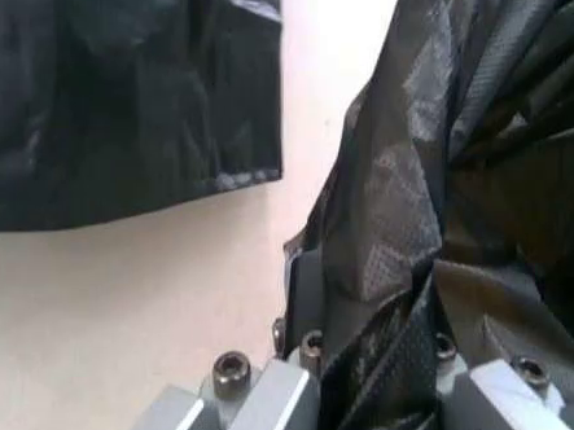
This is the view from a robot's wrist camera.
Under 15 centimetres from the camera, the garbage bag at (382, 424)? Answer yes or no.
yes
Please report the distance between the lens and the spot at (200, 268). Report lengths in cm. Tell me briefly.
The spot at (200, 268) appears at a camera distance of 42.3 centimetres.
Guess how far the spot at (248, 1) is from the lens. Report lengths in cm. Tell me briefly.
The spot at (248, 1) appears at a camera distance of 35.7 centimetres.
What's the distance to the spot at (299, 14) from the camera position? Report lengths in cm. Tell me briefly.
The range from the camera to the spot at (299, 14) is 44.3 centimetres.
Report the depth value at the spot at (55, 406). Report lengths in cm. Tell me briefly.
From the lens, the spot at (55, 406) is about 35.7 centimetres away.
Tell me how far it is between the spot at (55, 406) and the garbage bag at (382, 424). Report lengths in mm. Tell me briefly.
Going straight from the spot at (55, 406) to the garbage bag at (382, 424) covers 355 millimetres.
